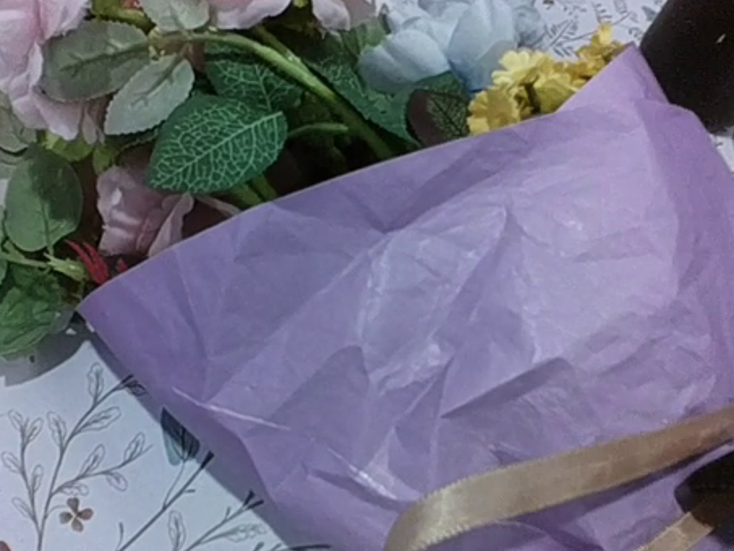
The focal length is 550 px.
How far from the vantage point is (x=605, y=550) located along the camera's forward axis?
131mm

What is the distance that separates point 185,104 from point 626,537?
17.2 centimetres

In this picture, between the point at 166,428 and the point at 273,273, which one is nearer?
the point at 273,273

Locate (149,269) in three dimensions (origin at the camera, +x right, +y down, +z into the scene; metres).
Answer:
(-0.060, -0.002, 0.144)

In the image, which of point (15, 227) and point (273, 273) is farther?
point (15, 227)

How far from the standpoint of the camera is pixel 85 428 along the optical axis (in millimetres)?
179

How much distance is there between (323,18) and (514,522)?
154mm

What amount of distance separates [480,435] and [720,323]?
8.5 centimetres

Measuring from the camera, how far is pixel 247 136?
5.61 inches

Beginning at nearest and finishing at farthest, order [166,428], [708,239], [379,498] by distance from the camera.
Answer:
[379,498]
[708,239]
[166,428]

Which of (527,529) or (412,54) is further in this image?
(412,54)

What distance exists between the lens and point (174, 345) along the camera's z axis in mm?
143

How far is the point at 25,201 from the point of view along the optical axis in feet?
0.553

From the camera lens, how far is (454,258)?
137 millimetres

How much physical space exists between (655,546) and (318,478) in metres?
0.100

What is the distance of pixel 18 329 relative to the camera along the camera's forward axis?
16.9 centimetres

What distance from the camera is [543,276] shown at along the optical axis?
0.136 metres

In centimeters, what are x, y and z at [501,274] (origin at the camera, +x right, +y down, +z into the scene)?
(3.4, 0.0, 13.5)

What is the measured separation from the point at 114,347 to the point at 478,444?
11.2 centimetres

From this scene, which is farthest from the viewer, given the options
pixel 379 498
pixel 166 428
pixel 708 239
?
pixel 166 428

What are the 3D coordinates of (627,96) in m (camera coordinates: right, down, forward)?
(0.084, -0.059, 0.160)

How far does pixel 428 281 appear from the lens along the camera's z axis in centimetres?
13.7

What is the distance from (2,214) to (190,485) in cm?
11.6
